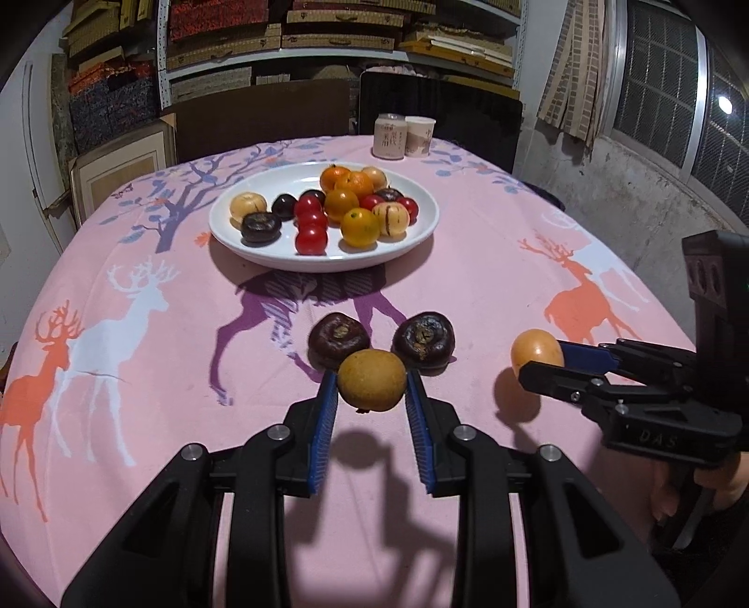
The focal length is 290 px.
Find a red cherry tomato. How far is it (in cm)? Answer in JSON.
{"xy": [310, 241], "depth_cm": 24.6}
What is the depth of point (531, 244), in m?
0.330
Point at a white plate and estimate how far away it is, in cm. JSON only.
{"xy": [292, 178], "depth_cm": 37.4}
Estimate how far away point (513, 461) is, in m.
0.067
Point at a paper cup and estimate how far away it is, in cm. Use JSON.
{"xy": [420, 125], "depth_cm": 49.1}
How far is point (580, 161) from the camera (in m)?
1.093
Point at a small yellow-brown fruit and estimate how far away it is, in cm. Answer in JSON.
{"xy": [370, 376], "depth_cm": 10.9}
